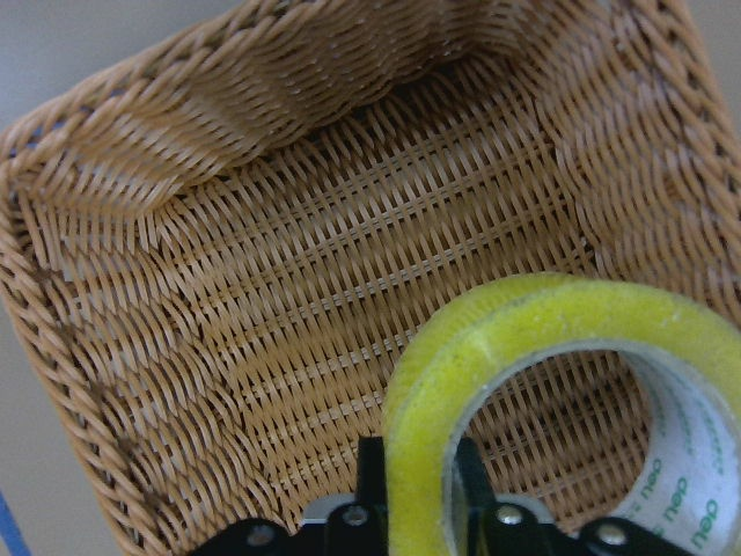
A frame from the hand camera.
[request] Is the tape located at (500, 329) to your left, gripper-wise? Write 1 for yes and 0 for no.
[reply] 0
